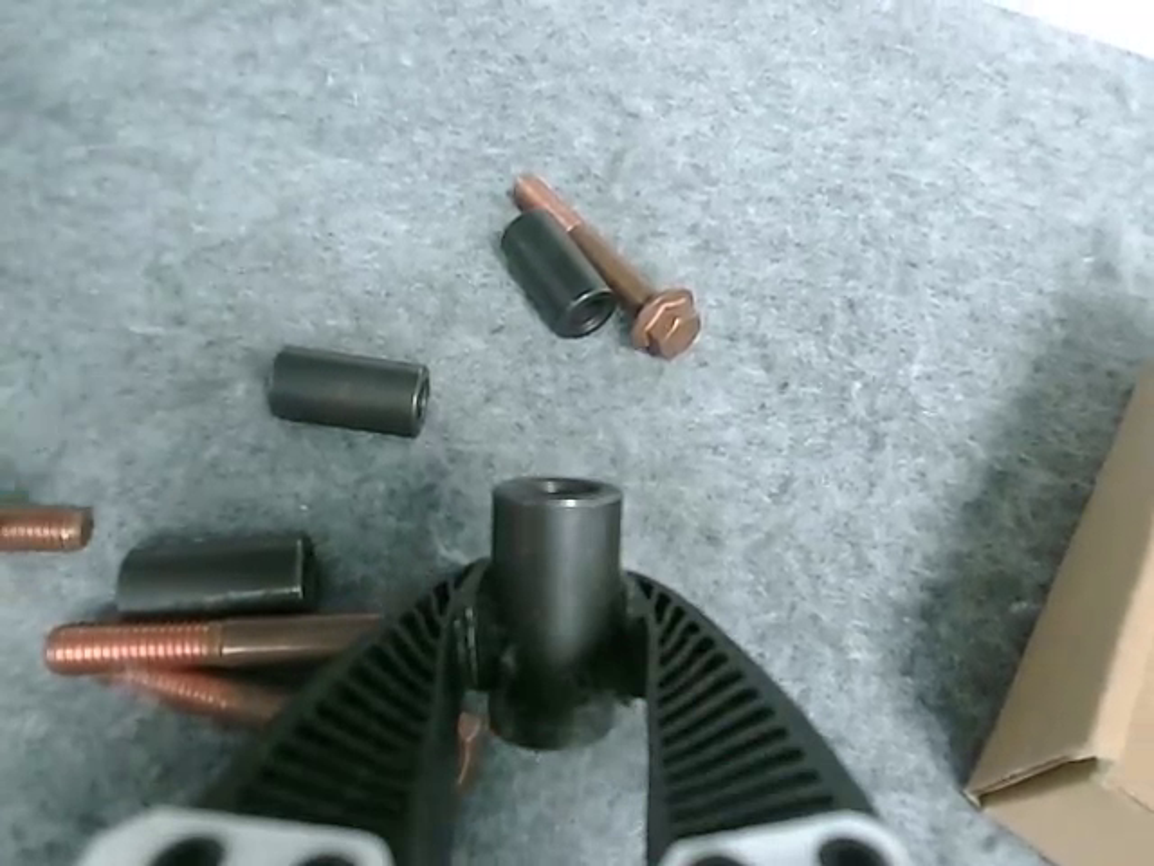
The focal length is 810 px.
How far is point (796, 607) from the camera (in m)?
0.182
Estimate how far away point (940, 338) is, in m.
0.235
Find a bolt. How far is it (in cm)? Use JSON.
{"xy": [668, 323], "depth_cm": 20.8}
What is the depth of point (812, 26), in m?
0.319
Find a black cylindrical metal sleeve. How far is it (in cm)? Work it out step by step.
Position in the image: (334, 388)
Edges: (269, 379), (426, 402)
Apparent span = sqrt((426 - 269)^2 + (402 - 379)^2) = 159 px
True span: about 3.5 cm
Distance from the camera = focal length * true span / apparent span = 810 * 3.5 / 159 = 17.8 cm
